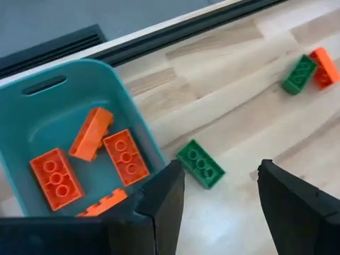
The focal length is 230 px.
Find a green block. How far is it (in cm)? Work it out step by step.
Position in the image: (200, 163)
Edges: (183, 147), (216, 182)
Apparent size = sqrt((216 - 183)^2 + (182 - 147)^2) = 48 px
Real size ≈ 6.3 cm
Depth = focal length * real size / apparent size = 230 * 6.3 / 48 = 30.2 cm
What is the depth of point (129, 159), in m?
0.282
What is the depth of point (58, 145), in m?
0.289
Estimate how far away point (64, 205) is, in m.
0.255
